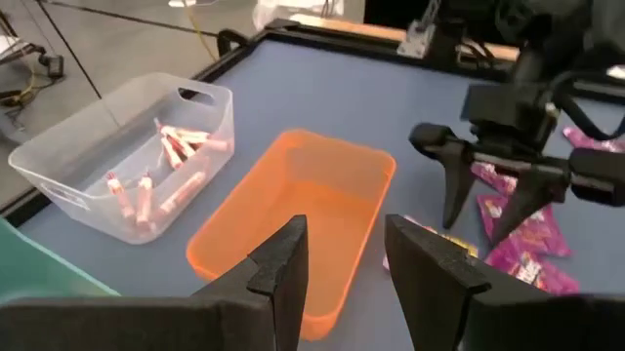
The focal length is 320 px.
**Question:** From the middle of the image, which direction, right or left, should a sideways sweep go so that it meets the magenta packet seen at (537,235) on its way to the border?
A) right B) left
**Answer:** A)

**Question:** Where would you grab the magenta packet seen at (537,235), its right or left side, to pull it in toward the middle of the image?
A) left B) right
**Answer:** A)

